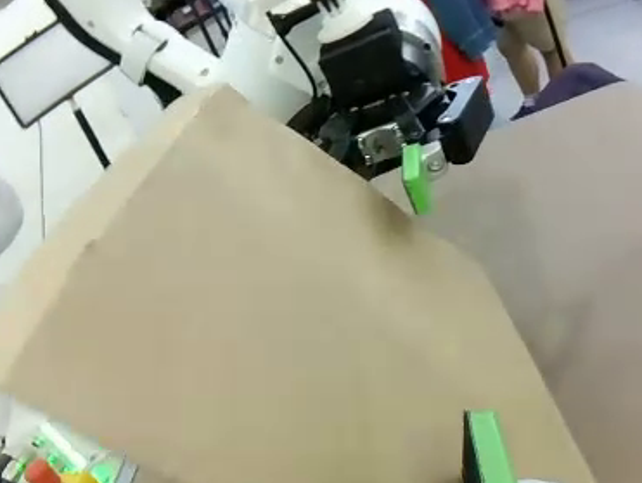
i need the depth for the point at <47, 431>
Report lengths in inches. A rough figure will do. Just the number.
28

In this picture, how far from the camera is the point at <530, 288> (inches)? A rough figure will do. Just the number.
18

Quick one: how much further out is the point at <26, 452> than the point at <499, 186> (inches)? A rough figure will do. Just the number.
4

